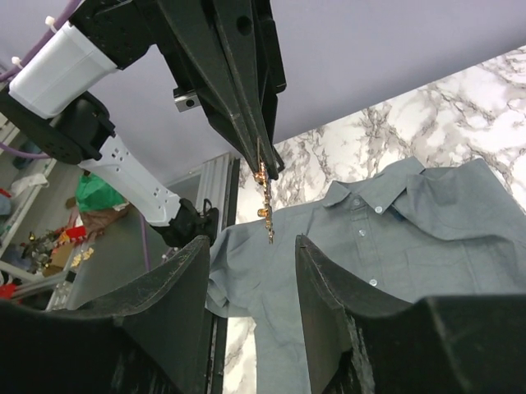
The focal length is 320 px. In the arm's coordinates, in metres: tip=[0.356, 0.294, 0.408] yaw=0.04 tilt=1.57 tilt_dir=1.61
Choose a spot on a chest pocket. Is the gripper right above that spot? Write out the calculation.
Chest pocket: at (440, 270)
Spot straight below the gripper: (394, 385)
Offset right in the picture ≈ 0.101 m
Offset up in the picture ≈ 0.138 m
Picture right, in the arm's axes = (cos(yaw), sin(yaw)) = (cos(0.04), sin(0.04)) = (0.999, 0.040)
Picture up, in the arm's axes = (-sin(yaw), cos(yaw)) = (-0.040, 0.999)
Move = offset right × picture right + offset up × picture up = 0.101 × (0.999, 0.040) + 0.138 × (-0.040, 0.999) = (0.095, 0.142) m
New position = tip + move = (0.356, 0.294) + (0.095, 0.142) = (0.451, 0.436) m
Distance to move = √(0.095² + 0.142²) = 0.171 m
Lined up (within 0.02 m)? 0.171 ≥ 0.02, so no
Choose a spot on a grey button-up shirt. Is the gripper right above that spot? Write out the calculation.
Grey button-up shirt: at (419, 231)
Spot straight below the gripper: (394, 385)
Offset right in the picture ≈ 0.091 m
Offset up in the picture ≈ 0.207 m
Picture right, in the arm's axes = (cos(yaw), sin(yaw)) = (cos(0.04), sin(0.04)) = (0.999, 0.040)
Picture up, in the arm's axes = (-sin(yaw), cos(yaw)) = (-0.040, 0.999)
Move = offset right × picture right + offset up × picture up = 0.091 × (0.999, 0.040) + 0.207 × (-0.040, 0.999) = (0.083, 0.210) m
New position = tip + move = (0.356, 0.294) + (0.083, 0.210) = (0.439, 0.504) m
Distance to move = √(0.083² + 0.210²) = 0.226 m
Lined up (within 0.02 m)? 0.226 ≥ 0.02, so no
